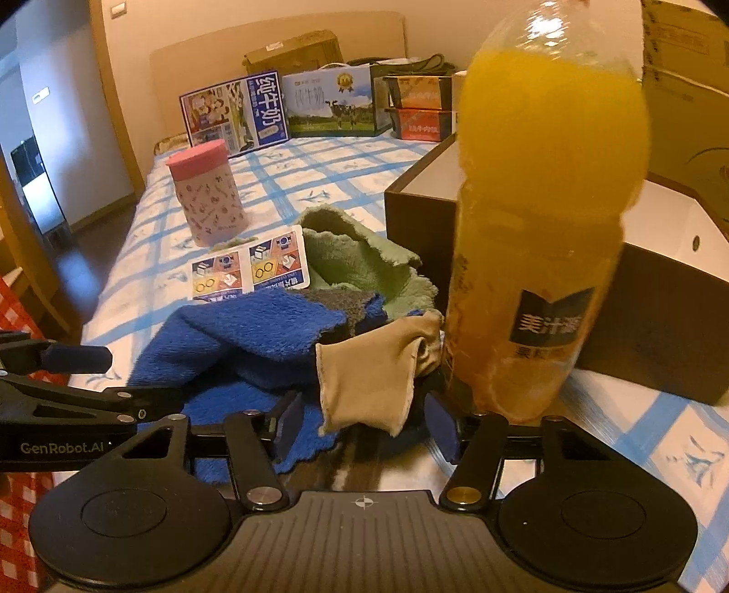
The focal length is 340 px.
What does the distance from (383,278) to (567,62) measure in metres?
0.188

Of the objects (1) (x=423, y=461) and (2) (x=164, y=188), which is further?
(2) (x=164, y=188)

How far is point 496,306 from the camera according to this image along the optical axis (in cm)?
14.4

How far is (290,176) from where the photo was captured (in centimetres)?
62.2

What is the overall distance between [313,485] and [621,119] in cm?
22.9

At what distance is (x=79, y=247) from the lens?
1948 millimetres

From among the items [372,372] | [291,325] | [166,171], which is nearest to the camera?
[372,372]

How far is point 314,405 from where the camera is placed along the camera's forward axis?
0.208 m

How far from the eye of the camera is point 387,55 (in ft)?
4.880

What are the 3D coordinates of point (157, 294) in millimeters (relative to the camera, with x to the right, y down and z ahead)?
(-260, -26, 370)

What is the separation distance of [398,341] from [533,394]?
8.3 cm

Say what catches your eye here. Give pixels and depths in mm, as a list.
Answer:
- beige cloth (369, 383): 175 mm

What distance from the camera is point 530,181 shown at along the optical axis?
0.107 metres

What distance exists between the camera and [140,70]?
40.94 inches

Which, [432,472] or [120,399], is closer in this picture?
[120,399]

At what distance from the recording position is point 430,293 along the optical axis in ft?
0.768

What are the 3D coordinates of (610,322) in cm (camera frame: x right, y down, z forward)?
(18.0, 0.5, 20.2)

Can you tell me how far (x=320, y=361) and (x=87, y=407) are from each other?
114mm
